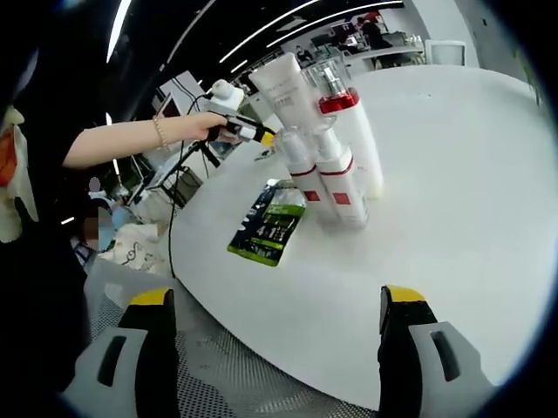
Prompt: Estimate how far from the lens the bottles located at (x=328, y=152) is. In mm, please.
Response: 137

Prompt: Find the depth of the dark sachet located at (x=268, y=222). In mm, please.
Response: 279

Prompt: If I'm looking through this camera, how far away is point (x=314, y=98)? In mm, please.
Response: 155

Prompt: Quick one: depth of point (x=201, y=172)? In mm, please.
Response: 1847

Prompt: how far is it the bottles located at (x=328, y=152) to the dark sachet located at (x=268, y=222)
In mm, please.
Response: 164

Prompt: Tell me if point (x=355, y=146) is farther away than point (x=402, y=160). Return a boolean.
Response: False

